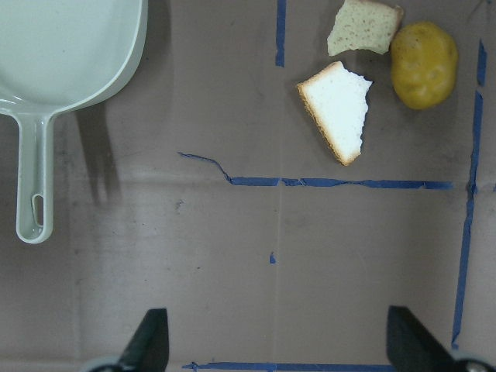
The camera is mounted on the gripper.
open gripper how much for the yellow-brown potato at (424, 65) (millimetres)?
Approximately 67 mm.
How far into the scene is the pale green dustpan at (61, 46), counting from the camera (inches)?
That's 16.2 in.
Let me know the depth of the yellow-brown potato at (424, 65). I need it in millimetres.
That's 377 mm.
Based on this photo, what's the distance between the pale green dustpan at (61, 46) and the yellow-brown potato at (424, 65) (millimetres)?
About 401 mm apart.
